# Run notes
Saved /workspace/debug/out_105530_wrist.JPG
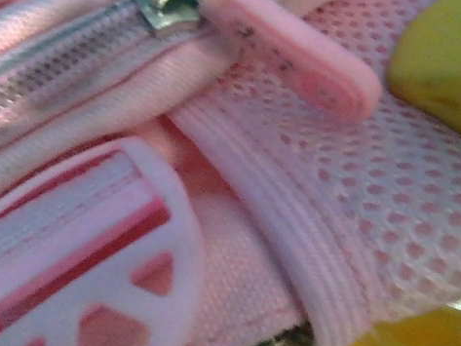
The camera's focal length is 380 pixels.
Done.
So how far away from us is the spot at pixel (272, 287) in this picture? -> Around 63 mm.
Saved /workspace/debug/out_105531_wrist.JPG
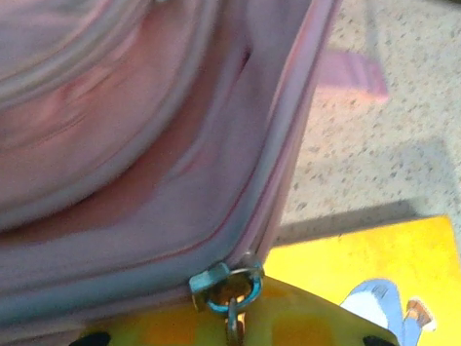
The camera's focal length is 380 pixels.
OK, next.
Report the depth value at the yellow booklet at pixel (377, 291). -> Around 217 mm.
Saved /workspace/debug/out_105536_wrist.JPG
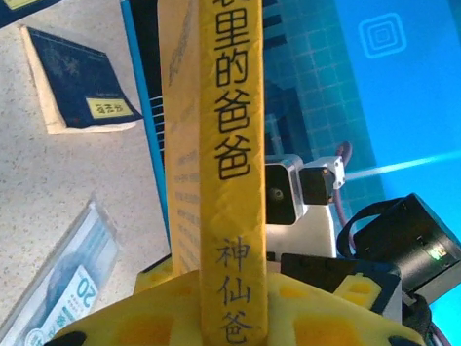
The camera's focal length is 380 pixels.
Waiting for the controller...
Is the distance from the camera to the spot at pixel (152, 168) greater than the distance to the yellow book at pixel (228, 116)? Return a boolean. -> True
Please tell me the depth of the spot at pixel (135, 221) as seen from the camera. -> Around 612 mm.
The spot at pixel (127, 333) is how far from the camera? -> Around 70 mm.
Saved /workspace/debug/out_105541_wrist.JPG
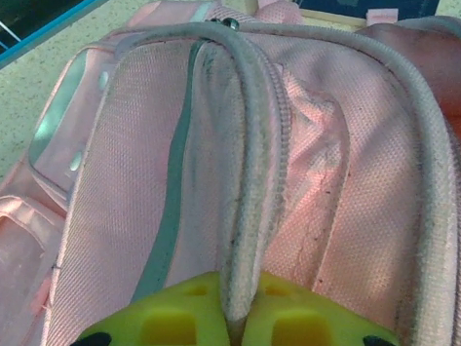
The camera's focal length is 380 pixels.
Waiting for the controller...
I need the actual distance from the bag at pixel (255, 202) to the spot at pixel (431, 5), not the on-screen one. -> Around 338 mm.
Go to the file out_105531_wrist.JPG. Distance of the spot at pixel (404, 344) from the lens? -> Around 218 mm.
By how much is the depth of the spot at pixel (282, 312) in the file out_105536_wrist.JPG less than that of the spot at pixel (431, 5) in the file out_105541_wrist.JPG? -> 253 mm.
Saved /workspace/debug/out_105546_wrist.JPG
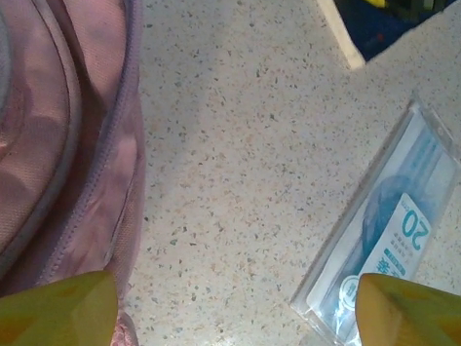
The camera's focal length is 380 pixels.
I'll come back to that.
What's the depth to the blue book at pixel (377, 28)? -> Around 325 mm.
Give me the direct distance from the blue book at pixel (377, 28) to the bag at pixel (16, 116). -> Around 302 mm.
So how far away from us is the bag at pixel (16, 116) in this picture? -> Around 125 mm.
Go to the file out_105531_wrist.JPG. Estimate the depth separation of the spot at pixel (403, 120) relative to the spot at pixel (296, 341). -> Around 186 mm.
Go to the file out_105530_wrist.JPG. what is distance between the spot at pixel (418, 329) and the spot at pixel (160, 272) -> Around 49 mm.
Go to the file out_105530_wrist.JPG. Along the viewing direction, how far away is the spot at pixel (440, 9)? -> Around 62 mm.
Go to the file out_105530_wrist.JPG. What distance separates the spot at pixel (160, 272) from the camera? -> Around 61 mm.
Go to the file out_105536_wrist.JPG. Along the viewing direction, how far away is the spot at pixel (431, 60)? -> Around 670 mm.
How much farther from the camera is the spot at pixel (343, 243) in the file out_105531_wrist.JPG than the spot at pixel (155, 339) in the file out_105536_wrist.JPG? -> 142 mm.
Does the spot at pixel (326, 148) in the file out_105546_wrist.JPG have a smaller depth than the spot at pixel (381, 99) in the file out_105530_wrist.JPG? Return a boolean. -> False
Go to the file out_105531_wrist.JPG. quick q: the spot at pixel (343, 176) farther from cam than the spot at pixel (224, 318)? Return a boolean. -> True
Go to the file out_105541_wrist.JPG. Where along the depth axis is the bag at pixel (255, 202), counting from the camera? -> Around 76 mm.
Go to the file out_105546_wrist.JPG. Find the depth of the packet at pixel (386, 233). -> Around 305 mm.
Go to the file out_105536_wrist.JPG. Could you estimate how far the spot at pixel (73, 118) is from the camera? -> Around 472 mm.
